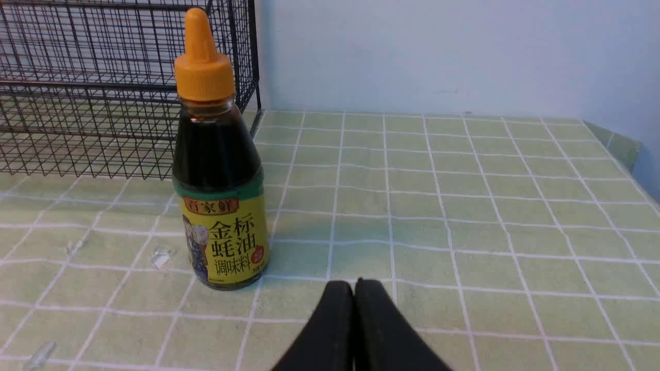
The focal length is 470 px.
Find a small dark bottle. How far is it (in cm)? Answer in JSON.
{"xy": [216, 171], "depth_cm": 26.9}
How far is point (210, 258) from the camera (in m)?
0.301
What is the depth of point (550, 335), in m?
0.298
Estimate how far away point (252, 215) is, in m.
0.294
